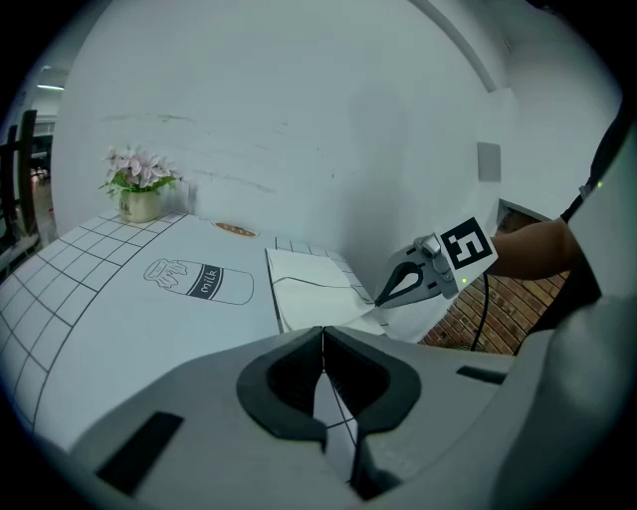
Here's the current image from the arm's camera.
Measured in 3D, the distance from the book near (309, 283) to the surface at (228, 126) is 20 inches.
The book near (309, 283) has a depth from the camera of 13 inches.
In this image, the depth of the surface at (293, 310) is roughly 10 inches.
The range from the camera to the surface at (238, 270) is 11 inches.
The surface at (228, 126) is at a depth of 13 inches.
The surface at (258, 232) lies at roughly 19 inches from the camera.
